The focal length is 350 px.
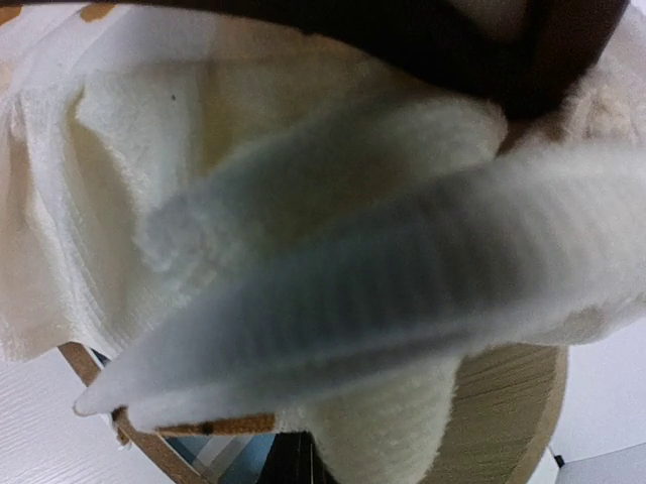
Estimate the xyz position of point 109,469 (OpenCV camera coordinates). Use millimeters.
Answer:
(-165, 181, 202)

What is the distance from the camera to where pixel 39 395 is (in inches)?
7.89

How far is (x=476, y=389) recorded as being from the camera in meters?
0.145

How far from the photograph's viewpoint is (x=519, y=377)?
0.127 m

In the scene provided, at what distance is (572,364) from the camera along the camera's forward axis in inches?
18.02

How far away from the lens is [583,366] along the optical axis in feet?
1.457

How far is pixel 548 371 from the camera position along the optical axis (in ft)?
0.376

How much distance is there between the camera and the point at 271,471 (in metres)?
0.061

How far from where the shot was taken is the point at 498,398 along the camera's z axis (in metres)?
0.127

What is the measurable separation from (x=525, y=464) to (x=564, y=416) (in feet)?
2.007

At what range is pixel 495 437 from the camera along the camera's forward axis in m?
0.109

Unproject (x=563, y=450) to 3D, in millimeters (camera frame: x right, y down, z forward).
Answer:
(505, 424, 493)

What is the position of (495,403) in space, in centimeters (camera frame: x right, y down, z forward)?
(7.8, 7.0, 12.6)
